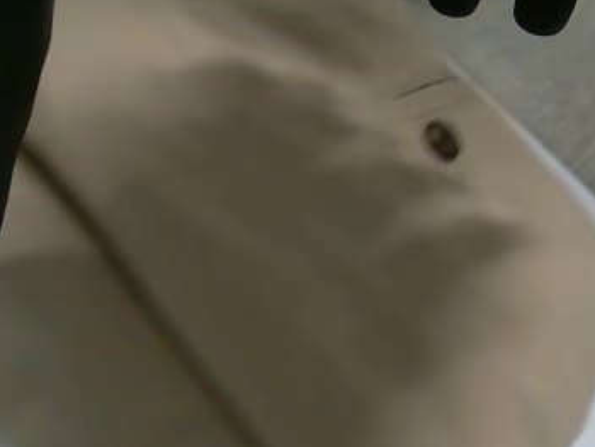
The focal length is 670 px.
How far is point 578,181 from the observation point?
715mm

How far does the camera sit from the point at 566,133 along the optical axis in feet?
2.385

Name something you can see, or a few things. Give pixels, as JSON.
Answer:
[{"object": "small button", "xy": [439, 140]}]

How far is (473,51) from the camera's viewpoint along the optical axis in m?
0.803

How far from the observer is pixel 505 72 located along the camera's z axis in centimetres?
77.6

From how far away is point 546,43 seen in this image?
744 mm
